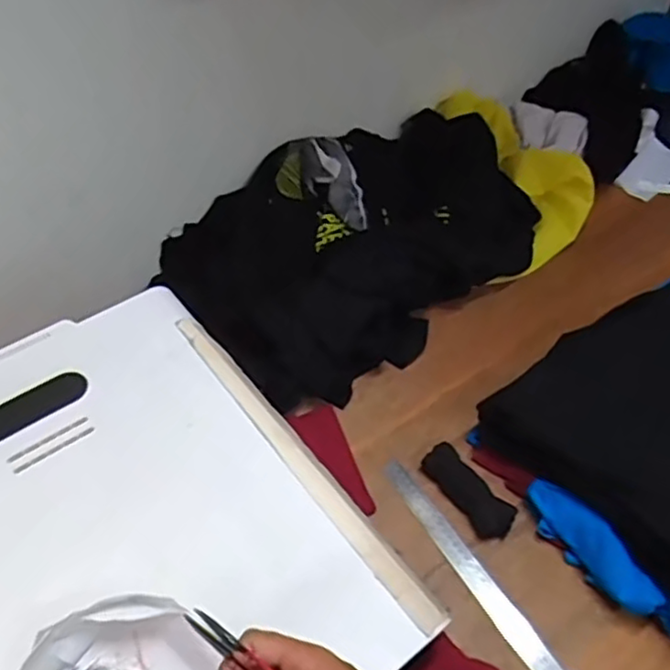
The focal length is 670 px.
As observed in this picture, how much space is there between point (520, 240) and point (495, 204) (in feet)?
0.228

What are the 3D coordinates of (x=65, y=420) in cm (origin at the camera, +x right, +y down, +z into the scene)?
(-27.4, 8.7, 68.2)

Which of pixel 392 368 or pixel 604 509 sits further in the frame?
pixel 392 368

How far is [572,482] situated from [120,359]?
52.8cm

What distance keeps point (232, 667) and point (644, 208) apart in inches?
43.10

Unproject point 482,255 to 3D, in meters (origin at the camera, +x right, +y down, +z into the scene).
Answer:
(0.236, -0.126, 1.070)

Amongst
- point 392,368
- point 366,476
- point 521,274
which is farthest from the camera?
point 521,274

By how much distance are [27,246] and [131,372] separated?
17.23 inches

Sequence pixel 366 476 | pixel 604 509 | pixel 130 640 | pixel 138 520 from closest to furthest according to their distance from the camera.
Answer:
pixel 130 640 → pixel 138 520 → pixel 604 509 → pixel 366 476

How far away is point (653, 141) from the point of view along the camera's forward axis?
1.268 metres

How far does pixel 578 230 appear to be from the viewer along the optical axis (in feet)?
3.593

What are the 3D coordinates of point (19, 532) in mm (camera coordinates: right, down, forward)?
(-293, 183, 623)

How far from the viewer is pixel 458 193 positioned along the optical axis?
105.7 centimetres

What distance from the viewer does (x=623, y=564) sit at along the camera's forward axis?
0.732m

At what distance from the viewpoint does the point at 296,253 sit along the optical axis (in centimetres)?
97.1

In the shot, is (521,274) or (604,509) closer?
(604,509)

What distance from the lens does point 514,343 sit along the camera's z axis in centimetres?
100.7

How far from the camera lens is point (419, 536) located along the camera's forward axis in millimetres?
790

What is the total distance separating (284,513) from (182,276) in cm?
46.5

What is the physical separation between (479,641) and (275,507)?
28.1 centimetres

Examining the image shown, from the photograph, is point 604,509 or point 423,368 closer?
point 604,509

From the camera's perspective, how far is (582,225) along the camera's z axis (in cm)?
109.3

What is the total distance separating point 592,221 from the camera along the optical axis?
3.627 ft
